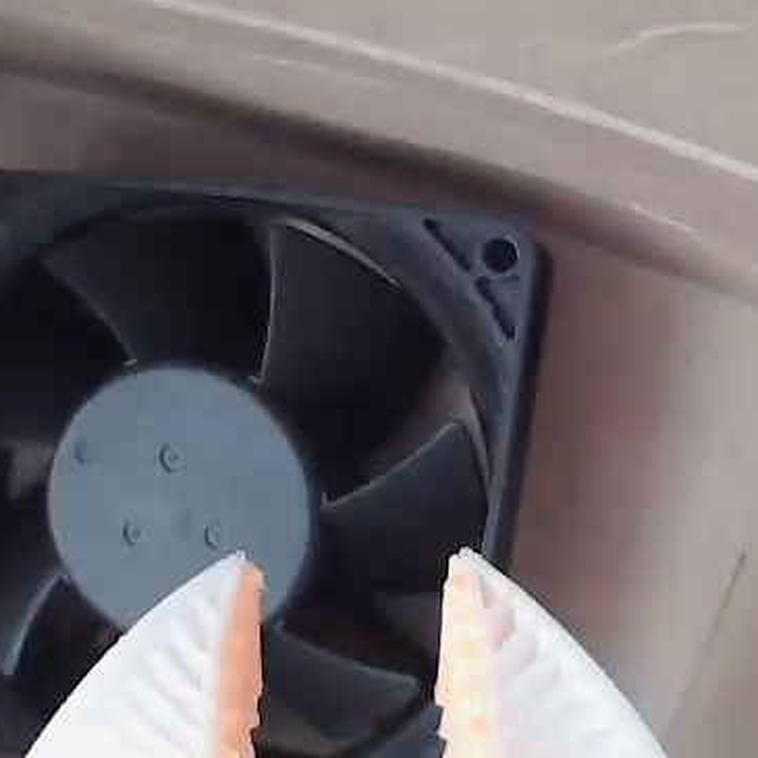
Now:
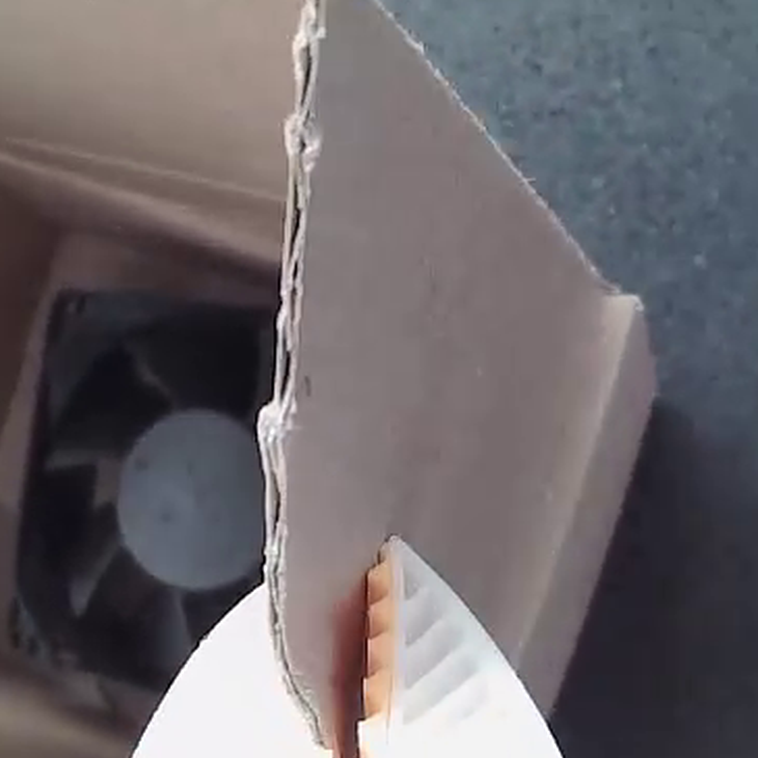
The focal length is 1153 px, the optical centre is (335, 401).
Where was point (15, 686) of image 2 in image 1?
out of view
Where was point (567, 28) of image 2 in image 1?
out of view
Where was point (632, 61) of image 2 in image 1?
out of view
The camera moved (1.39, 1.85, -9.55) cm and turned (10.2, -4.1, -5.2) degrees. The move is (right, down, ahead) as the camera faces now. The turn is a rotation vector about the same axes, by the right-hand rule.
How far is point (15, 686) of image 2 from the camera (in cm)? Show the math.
Same point in image 1: out of view, so can't triangulate
Depth by eye ≈ 27.3 cm
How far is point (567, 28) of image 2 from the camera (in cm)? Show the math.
Same point in image 1: out of view, so can't triangulate
Depth by eye ≈ 28.2 cm
